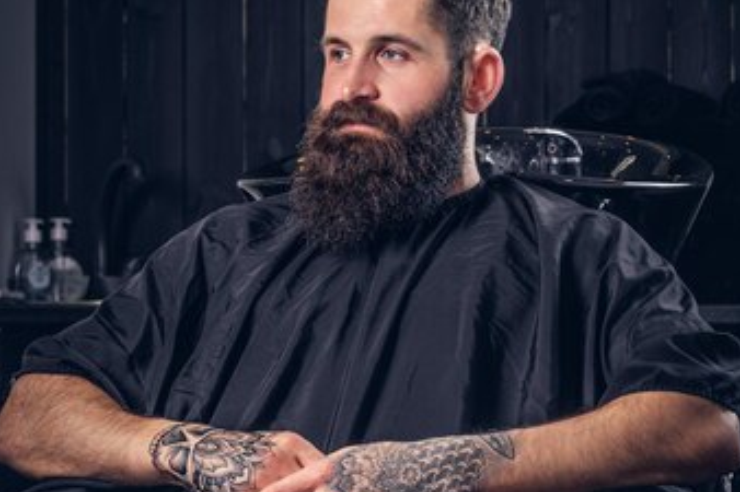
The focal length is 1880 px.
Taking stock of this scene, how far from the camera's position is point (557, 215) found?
2.17 metres

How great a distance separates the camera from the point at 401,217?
2.17m

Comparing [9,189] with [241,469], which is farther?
[9,189]

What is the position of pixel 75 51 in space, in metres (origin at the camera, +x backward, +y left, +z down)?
(-3.53, 0.55, -0.36)

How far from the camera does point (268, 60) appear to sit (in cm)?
349

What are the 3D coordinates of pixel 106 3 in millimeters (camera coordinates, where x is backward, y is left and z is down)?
(-3526, 489, -451)

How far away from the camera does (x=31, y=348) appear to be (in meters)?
2.16

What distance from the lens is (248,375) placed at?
7.04 ft

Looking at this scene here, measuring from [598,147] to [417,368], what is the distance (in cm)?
75

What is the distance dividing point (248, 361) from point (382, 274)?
183 millimetres

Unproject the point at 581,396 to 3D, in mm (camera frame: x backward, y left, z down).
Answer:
(-2080, -235, 168)

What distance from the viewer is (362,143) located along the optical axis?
2141 millimetres

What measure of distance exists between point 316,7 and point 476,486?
5.77 feet

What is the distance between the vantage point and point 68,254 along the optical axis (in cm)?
344

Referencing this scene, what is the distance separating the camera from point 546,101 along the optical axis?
3.39 meters

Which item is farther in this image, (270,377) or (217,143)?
(217,143)

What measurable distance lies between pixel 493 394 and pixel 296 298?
287 millimetres

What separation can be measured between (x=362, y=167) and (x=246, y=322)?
23 centimetres

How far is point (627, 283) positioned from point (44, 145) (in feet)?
5.72

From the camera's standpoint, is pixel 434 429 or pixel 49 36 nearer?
pixel 434 429

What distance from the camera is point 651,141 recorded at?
2.97 meters
